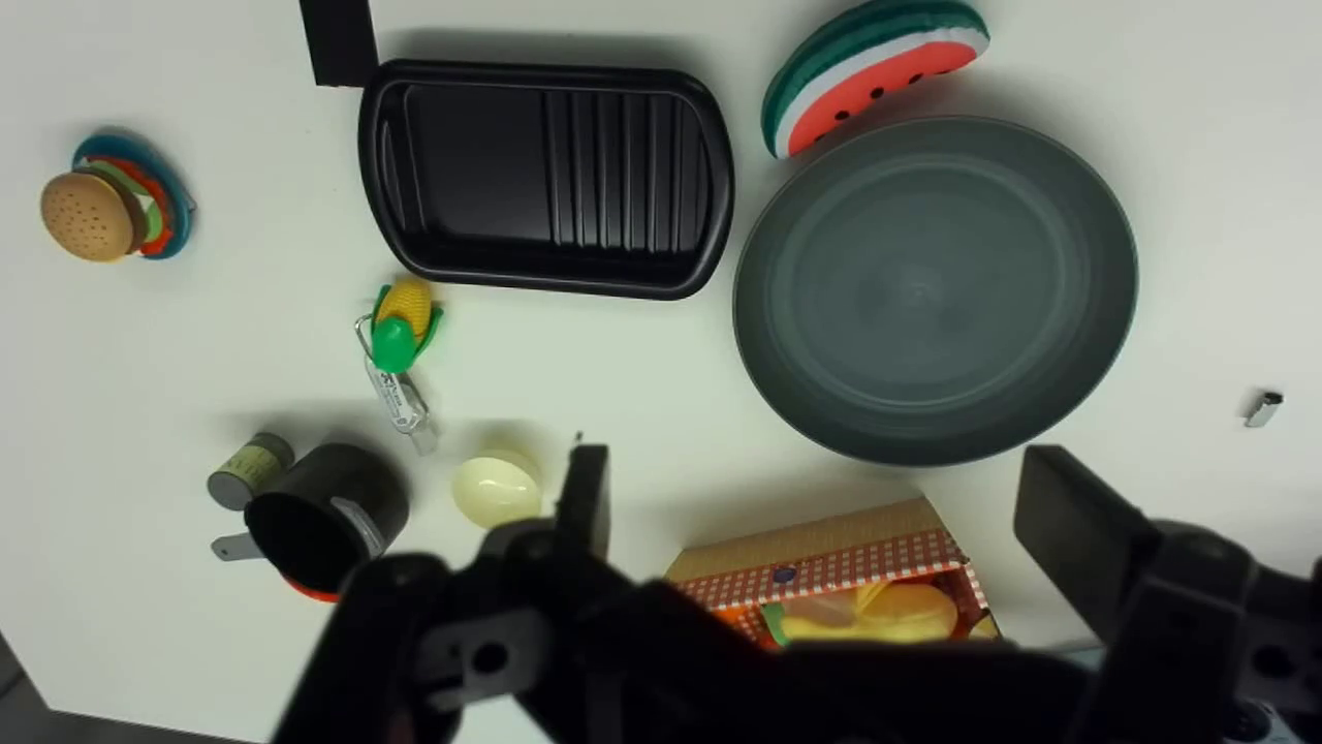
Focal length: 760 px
Q1. i wonder if the glossy black oblong tray at (548,172) is wider than 0.08 m
(Y/N)
A1. Y

Q2. Please estimate how far the glossy black oblong tray at (548,172) lies from the plush watermelon wedge at (896,42). (Unit: m) Digits only.
A2. 0.241

Q3. length the glossy black oblong tray at (548,172) please
(Unit: m) Digits only.
A3. 0.256

Q4. i need the depth for the plush watermelon wedge at (896,42)
(Unit: m) Digits only.
A4. 0.409

